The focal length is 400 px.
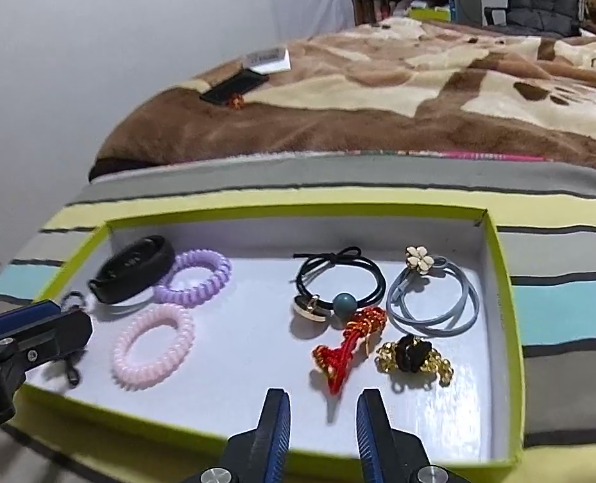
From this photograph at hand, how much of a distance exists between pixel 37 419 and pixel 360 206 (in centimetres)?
23.7

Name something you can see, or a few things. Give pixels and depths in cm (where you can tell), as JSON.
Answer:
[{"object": "black hair tie", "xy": [339, 277]}, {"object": "flower", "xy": [435, 295], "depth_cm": 20.3}, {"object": "purple coil tie", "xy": [194, 277]}, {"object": "red knotted charm", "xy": [349, 343], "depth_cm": 16.7}, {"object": "pink coil tie", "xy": [153, 347]}, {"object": "black wristband", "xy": [134, 268], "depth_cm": 23.9}]

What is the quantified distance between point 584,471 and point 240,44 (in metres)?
2.007

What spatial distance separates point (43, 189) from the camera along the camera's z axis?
4.211 ft

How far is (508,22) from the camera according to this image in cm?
184.2

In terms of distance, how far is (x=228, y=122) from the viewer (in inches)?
27.54

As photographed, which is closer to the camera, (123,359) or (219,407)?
(219,407)

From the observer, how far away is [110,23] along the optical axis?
1.263 metres

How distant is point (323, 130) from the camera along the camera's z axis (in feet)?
1.824

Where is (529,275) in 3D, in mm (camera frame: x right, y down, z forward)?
(136, 16, 204)

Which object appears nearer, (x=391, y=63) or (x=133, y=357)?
(x=133, y=357)

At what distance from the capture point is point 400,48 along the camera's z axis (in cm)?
95.6

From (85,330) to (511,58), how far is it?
3.351ft

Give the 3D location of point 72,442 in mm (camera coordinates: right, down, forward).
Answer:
(-124, 102, 166)

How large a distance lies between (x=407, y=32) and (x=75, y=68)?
121.0cm

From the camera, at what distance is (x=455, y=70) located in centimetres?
75.5

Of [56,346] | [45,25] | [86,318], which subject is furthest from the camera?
[45,25]

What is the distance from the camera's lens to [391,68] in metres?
0.828
